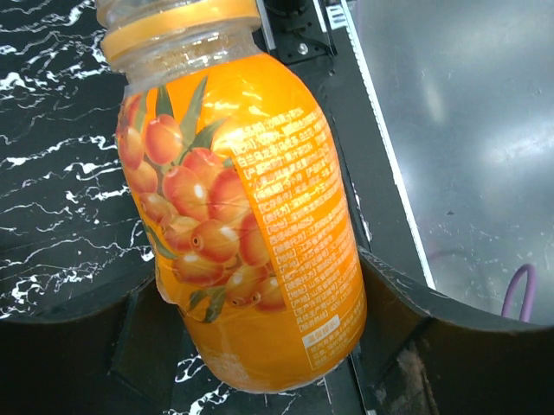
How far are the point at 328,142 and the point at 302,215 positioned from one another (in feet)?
0.073

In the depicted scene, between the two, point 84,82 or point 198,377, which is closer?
point 198,377

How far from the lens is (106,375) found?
0.239 feet

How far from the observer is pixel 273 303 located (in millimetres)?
85

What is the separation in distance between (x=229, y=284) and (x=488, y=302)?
0.470 m

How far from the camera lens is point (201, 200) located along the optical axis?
0.242 ft

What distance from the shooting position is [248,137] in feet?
0.238

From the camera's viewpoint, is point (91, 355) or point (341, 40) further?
point (341, 40)

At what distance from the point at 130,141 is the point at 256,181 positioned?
0.106 ft

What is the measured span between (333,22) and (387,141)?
19.8 cm

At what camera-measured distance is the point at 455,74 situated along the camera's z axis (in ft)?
1.572

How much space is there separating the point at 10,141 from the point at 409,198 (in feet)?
1.918

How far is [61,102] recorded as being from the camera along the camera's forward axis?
0.500 metres

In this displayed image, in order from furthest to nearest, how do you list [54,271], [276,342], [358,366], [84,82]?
[84,82] > [54,271] > [358,366] > [276,342]

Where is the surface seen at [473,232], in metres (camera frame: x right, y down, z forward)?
(0.262, 0.029, 0.451)

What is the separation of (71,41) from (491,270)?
693 mm

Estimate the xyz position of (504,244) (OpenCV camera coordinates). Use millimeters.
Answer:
(303, 45, 447)

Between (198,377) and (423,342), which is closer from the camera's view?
(423,342)

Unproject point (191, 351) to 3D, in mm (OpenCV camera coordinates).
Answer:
(-116, 188, 448)

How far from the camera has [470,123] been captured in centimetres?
46.9

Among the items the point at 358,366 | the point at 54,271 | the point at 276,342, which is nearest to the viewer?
the point at 276,342

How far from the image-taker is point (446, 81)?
1.569 ft

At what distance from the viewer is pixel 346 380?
0.440m
